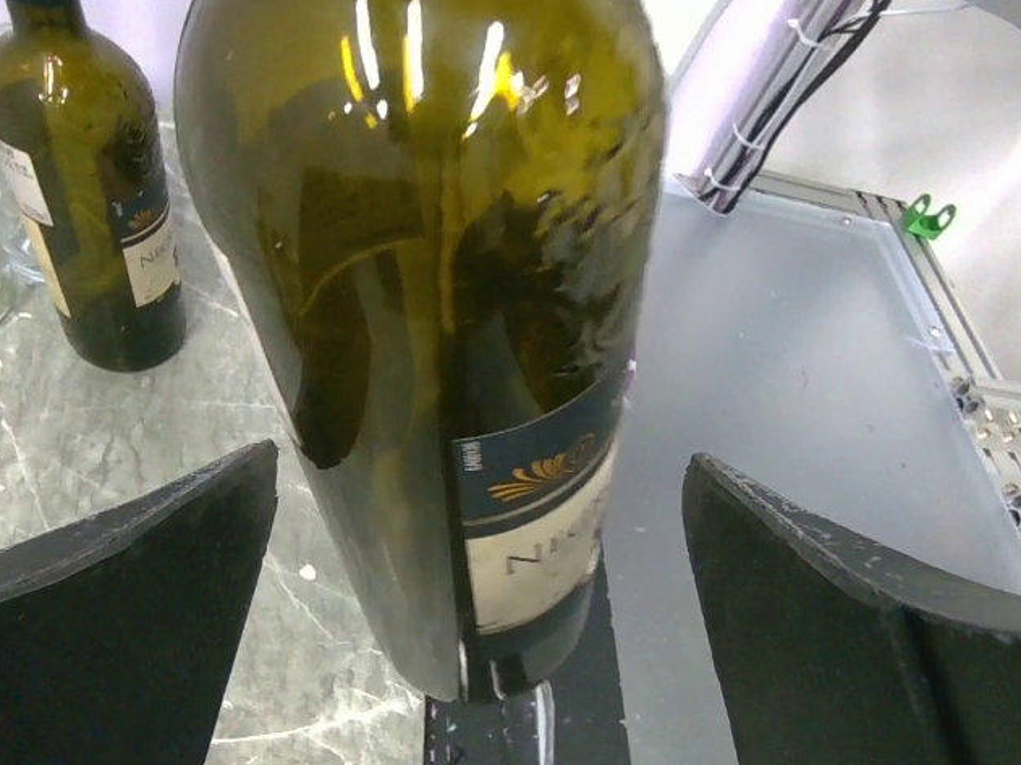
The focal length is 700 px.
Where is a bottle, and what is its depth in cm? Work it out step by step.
Location: (67, 102)
Edge pixels: (18, 200), (159, 148)
Apparent size = √((159 − 18)² + (200 − 148)²) = 150 px
Actual size ≈ 7.2 cm
Depth = focal length × actual size / apparent size = 700 × 7.2 / 150 = 33.6 cm
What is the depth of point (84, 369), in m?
0.456
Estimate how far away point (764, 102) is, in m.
0.657
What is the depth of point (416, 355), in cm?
9.7
